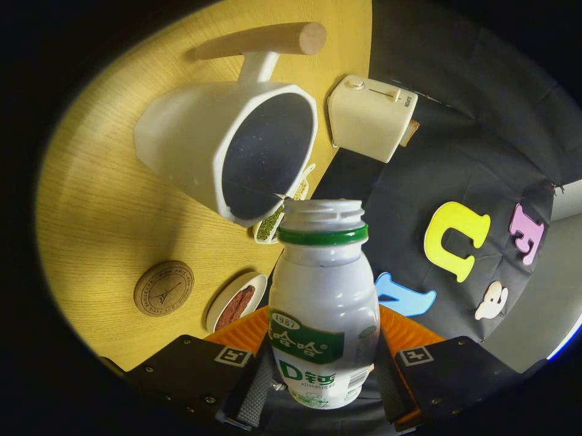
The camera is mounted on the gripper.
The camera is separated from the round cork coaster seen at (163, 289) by 19 cm.
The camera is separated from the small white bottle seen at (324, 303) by 7 cm.
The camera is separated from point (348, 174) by 66 cm.
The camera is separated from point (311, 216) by 7 cm.
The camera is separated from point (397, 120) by 28 cm.
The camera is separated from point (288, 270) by 8 cm.
